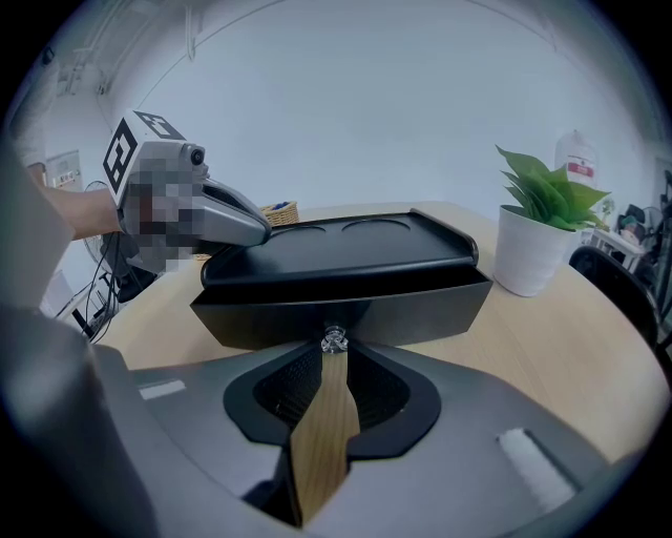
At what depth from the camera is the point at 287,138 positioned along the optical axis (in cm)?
63.5

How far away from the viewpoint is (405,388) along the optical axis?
51 millimetres

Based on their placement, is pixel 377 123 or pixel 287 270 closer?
pixel 287 270

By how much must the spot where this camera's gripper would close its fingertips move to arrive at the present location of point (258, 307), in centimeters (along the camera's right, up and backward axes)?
(-5.3, 2.0, -0.6)

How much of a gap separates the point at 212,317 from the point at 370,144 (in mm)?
821

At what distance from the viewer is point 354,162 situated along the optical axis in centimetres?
66.7

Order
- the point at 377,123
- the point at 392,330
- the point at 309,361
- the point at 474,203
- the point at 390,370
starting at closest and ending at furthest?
the point at 390,370
the point at 309,361
the point at 392,330
the point at 377,123
the point at 474,203

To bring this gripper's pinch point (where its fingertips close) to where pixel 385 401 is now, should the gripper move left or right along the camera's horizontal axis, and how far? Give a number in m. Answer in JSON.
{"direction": "right", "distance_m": 0.031}

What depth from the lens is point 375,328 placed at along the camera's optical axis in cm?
12.0

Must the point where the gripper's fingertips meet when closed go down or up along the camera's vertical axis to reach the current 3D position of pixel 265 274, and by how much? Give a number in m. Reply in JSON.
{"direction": "up", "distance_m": 0.044}

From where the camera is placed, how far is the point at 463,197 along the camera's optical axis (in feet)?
2.151

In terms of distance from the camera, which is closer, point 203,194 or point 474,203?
point 203,194

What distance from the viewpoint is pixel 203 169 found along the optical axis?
0.127 metres

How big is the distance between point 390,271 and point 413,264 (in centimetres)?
1.9

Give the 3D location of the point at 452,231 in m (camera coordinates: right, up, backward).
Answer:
(0.109, 0.031, -0.130)

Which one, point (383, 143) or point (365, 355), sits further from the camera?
point (383, 143)

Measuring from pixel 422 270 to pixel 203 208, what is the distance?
175 millimetres

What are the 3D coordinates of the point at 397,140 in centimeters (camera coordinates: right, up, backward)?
(27.4, 56.6, -58.8)

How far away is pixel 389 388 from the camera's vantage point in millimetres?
61

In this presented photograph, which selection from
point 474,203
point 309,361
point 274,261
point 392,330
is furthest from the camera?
point 474,203

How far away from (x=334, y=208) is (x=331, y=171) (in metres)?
0.197

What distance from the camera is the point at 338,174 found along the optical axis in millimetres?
706

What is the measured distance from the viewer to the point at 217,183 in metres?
0.141

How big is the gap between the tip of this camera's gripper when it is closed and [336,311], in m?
0.021

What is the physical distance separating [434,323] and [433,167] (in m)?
0.809

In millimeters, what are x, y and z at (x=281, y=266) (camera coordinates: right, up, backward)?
(-48, -2, -134)

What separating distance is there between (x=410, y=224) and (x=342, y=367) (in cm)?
17.0
